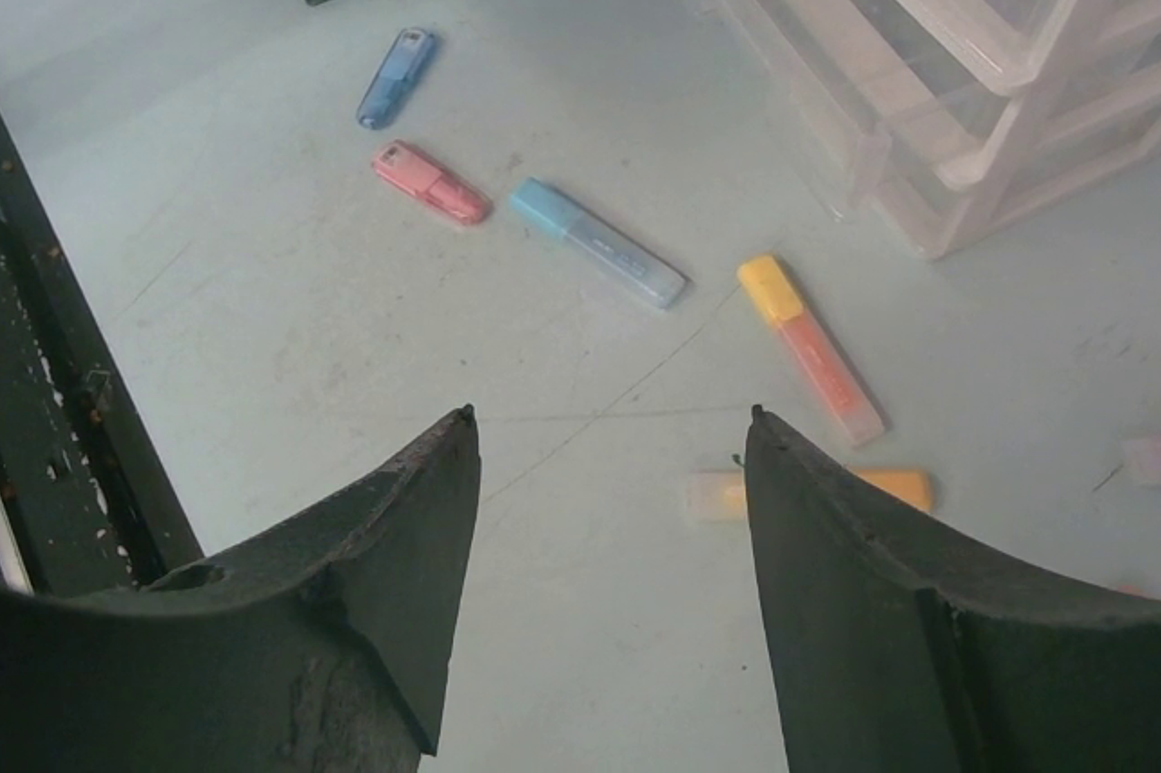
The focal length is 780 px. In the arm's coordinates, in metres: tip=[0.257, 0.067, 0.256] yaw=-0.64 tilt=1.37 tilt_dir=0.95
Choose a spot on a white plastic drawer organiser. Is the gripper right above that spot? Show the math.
White plastic drawer organiser: pixel (997, 46)
Going straight down, the gripper lands at: (657, 612)
Offset right in the image ~ 0.152 m
Offset up in the image ~ 0.201 m
Image right, in the arm's axes = (cos(yaw), sin(yaw)) = (cos(-0.64), sin(-0.64)) = (0.802, -0.597)
Image up, in the arm's axes = (-sin(yaw), cos(yaw)) = (0.597, 0.802)
Move = offset right * image right + offset up * image up = 0.152 * (0.802, -0.597) + 0.201 * (0.597, 0.802) = (0.242, 0.070) m
Goal = tip + move = (0.257, 0.067) + (0.242, 0.070) = (0.499, 0.137) m
Distance to move = sqrt(0.242**2 + 0.070**2) = 0.252 m
Lined up (within 0.02 m)? 0.252 >= 0.02, so no
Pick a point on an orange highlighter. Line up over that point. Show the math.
Orange highlighter: pixel (773, 295)
Going straight down, the gripper lands at: (657, 612)
Offset right in the image ~ 0.068 m
Offset up in the image ~ 0.159 m
Image right, in the arm's axes = (cos(yaw), sin(yaw)) = (cos(-0.64), sin(-0.64)) = (0.802, -0.597)
Image up, in the arm's axes = (-sin(yaw), cos(yaw)) = (0.597, 0.802)
Move = offset right * image right + offset up * image up = 0.068 * (0.802, -0.597) + 0.159 * (0.597, 0.802) = (0.149, 0.087) m
Goal = tip + move = (0.257, 0.067) + (0.149, 0.087) = (0.406, 0.154) m
Distance to move = sqrt(0.149**2 + 0.087**2) = 0.173 m
Lined up before moving (within 0.02 m)? 0.173 >= 0.02, so no
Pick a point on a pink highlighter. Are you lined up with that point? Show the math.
Pink highlighter: pixel (401, 163)
Going straight down, the gripper lands at: (657, 612)
Offset right in the image ~ -0.153 m
Offset up in the image ~ 0.269 m
Image right, in the arm's axes = (cos(yaw), sin(yaw)) = (cos(-0.64), sin(-0.64)) = (0.802, -0.597)
Image up, in the arm's axes = (-sin(yaw), cos(yaw)) = (0.597, 0.802)
Move = offset right * image right + offset up * image up = -0.153 * (0.802, -0.597) + 0.269 * (0.597, 0.802) = (0.038, 0.307) m
Goal = tip + move = (0.257, 0.067) + (0.038, 0.307) = (0.295, 0.374) m
Distance to move = sqrt(0.038**2 + 0.307**2) = 0.309 m
Lined up (within 0.02 m)? 0.309 >= 0.02, so no
